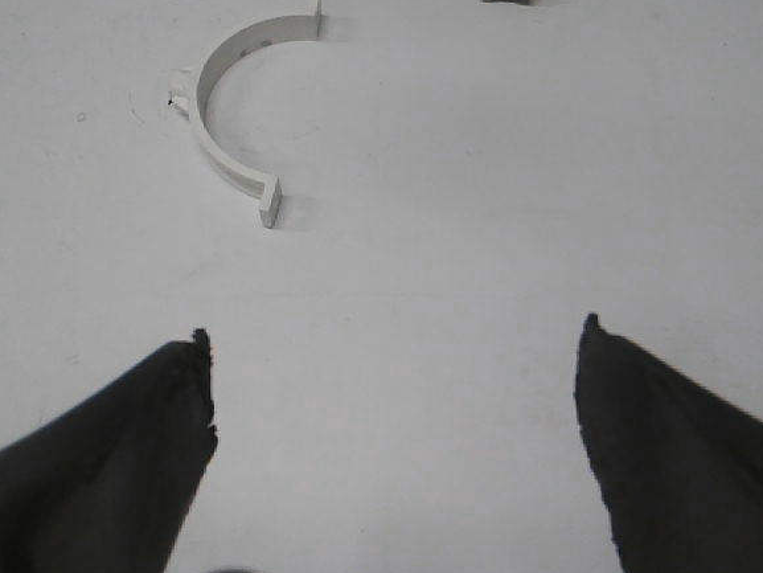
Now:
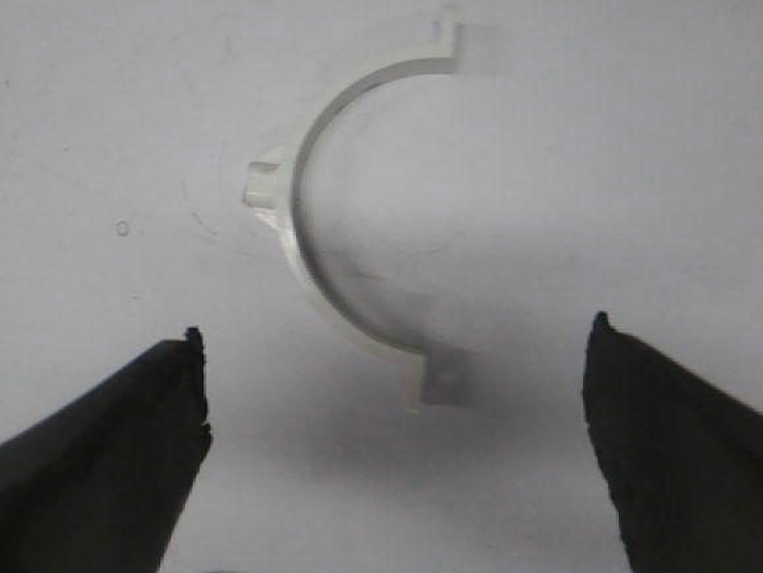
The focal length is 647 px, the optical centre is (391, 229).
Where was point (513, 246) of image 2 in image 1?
[352, 136]
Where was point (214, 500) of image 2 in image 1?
[112, 288]
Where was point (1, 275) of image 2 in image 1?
out of view
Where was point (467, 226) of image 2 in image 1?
[321, 124]
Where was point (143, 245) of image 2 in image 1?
[93, 126]
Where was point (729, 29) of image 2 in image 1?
[497, 26]
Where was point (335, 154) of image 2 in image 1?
[235, 80]
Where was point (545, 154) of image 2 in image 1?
[377, 86]
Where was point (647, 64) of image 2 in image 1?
[445, 41]
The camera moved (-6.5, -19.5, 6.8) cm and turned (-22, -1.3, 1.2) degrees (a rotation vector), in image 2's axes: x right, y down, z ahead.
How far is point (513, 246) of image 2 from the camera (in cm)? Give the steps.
Same point in image 1: (352, 136)
Lens distortion: small
With the camera's turn undone = (352, 136) rotated by (22, 1.3, -1.2) degrees = (357, -146)
Parallax in y = -146 - 246 = -392 px
Pixels from centre = -146 - 229 = -375 px
Depth = (focal length * move down - pixels from centre * move ahead) / parallax = (647 * (-19.5) - (-375) * 6.8) / (-392) = (-12616.5 - (-2550)) / (-392) = -10066.5 / (-392) = 25.7 cm
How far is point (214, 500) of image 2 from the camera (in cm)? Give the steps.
Same point in image 1: (112, 288)
Lens distortion: small
With the camera's turn undone = (112, 288) rotated by (22, 1.3, -1.2) degrees = (118, 40)
Parallax in y = 40 - 500 = -460 px
Pixels from centre = 40 - 229 = -189 px
Depth = (focal length * move down - pixels from centre * move ahead) / parallax = (647 * (-19.5) - (-189) * 6.8) / (-460) = (-12616.5 - (-1285.2)) / (-460) = -11331.3 / (-460) = 24.6 cm
